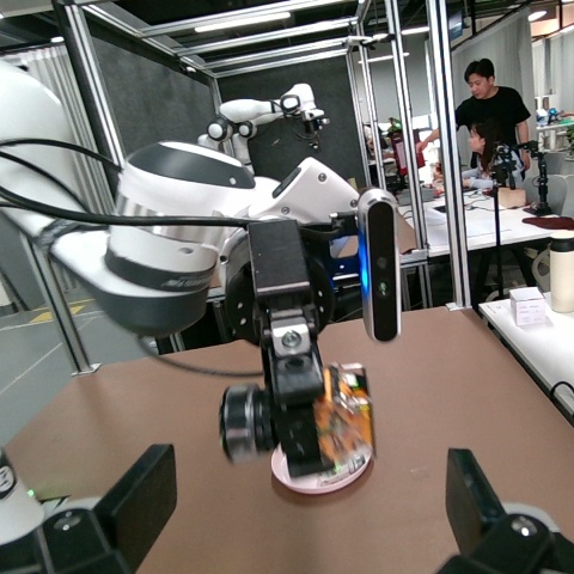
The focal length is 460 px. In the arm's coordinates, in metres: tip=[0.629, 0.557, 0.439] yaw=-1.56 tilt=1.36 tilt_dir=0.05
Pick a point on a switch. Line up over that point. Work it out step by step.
Switch: pixel (346, 428)
Spot straight below the gripper: below the image
Error right in the image ≈ 0.000 m
Error up in the image ≈ 0.115 m
Image right, in the arm's axes = (cos(yaw), sin(yaw)) = (cos(-1.56), sin(-1.56)) = (0.011, -1.000)
Image up, in the arm's axes = (-sin(yaw), cos(yaw)) = (1.000, 0.011)
Move = error right × image right + error up × image up = 0.000 × (0.011, -1.000) + 0.115 × (1.000, 0.011) = (0.115, 0.001) m
New position = tip + move = (0.629, 0.557) + (0.115, 0.001) = (0.744, 0.558) m
Distance to move = √(0.115² + 0.001²) = 0.115 m
Lined up before moving (within 0.02 m)? 0.115 ≥ 0.02, so no
